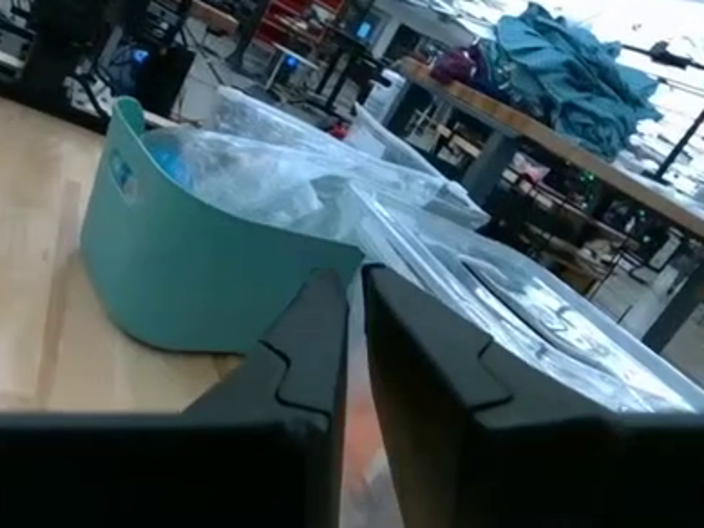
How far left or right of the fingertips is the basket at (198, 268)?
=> Left 7.1 cm.
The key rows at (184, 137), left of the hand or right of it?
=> No key rows in this image.
